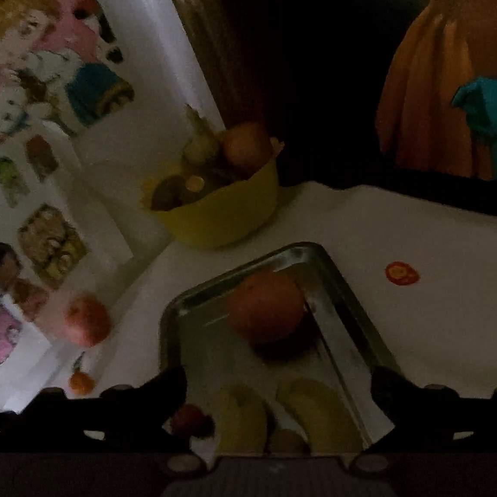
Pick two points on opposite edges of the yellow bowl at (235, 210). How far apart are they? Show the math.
True size: about 16.0 cm
Edge pixels: (175, 237), (278, 176)
Apparent size = sqrt((278 - 175)^2 + (237 - 176)^2) = 120 px
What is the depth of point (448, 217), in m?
0.347
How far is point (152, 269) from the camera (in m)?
0.466
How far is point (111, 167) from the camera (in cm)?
39.4
